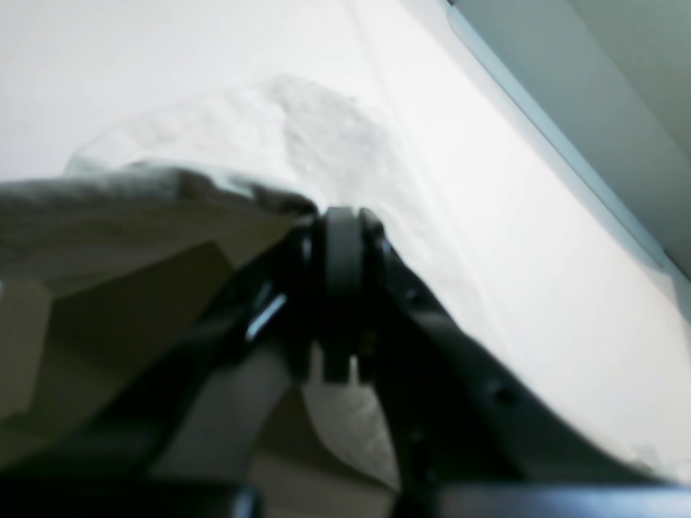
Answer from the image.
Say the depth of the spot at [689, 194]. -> about 653 millimeters
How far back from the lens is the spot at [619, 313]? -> about 505 millimeters
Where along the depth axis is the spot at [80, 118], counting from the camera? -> about 214 millimeters
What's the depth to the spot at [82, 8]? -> about 244 millimeters
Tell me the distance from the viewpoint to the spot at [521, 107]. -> about 592 millimeters
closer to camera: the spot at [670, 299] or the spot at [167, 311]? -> the spot at [167, 311]
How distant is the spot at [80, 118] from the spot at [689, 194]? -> about 793 millimeters
